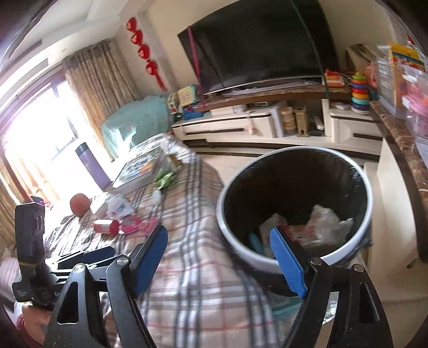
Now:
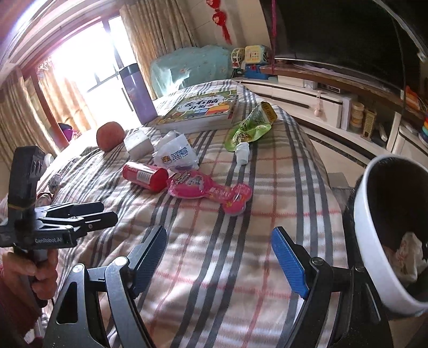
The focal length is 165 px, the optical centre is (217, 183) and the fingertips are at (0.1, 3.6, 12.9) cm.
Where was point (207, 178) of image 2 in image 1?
[138, 219]
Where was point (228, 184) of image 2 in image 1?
[149, 219]
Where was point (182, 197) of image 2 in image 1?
[126, 233]
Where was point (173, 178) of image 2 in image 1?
[121, 224]
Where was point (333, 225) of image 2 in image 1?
[202, 225]
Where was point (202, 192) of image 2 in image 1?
[135, 227]
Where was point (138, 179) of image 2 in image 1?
[103, 230]
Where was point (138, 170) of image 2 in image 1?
[102, 224]
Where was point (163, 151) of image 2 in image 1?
[111, 209]
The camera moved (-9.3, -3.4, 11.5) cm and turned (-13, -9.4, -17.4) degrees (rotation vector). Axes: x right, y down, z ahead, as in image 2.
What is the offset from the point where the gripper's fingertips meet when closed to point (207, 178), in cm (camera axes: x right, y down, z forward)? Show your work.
In image 1: (138, 219)
Lens distortion: too large to triangulate
Depth by eye ≈ 18.2 cm
Right of the camera = (x − centre x) × depth / focal length = (207 − 217) × 18.2 / 165 = -1.1 cm
Down from the camera = (y − centre y) × depth / focal length = (178 − 183) × 18.2 / 165 = -0.6 cm
From the fingertips = (right, down, depth) − fingertips = (-1.1, -0.6, 18.2) − (0.1, 3.6, 12.9) = (-1.2, -4.2, 5.3) cm
Between the fingers? no
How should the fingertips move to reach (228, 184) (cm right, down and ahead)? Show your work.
In image 1: (149, 219)
Lens distortion: too large to triangulate
Depth by eye ≈ 18.7 cm
Right of the camera = (x − centre x) × depth / focal length = (228 − 217) × 18.7 / 165 = 1.2 cm
Down from the camera = (y − centre y) × depth / focal length = (184 − 183) × 18.7 / 165 = 0.1 cm
From the fingertips = (right, down, depth) − fingertips = (1.2, 0.1, 18.7) − (0.1, 3.6, 12.9) = (1.1, -3.5, 5.8) cm
Between the fingers? no
